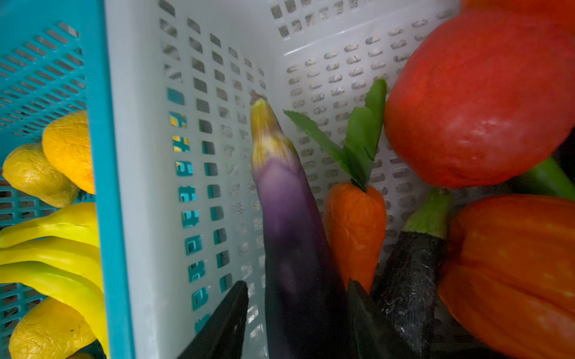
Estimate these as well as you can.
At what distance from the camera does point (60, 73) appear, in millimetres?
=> Approx. 145 millimetres.
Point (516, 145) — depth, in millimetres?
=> Approx. 76 millimetres.
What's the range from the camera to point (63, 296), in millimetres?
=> Approx. 177 millimetres.
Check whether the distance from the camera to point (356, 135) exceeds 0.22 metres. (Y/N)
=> N.
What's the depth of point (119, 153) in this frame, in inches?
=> Approx. 3.0 inches.
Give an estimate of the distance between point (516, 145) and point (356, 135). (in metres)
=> Approx. 0.062 metres.
